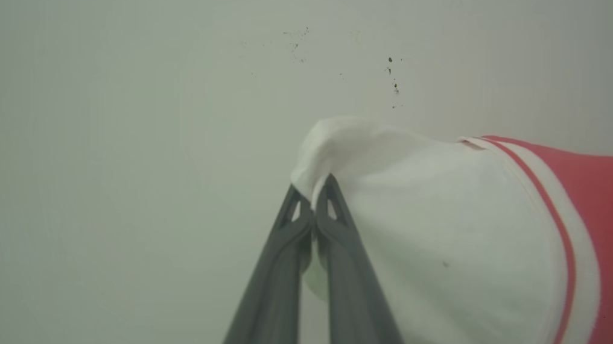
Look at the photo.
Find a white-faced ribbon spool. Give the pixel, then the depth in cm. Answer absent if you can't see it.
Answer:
absent
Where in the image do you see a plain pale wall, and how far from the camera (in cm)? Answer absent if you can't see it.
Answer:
(92, 103), 28.4 cm
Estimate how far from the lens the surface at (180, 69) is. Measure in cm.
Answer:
It's roughly 28.7 cm from the lens.
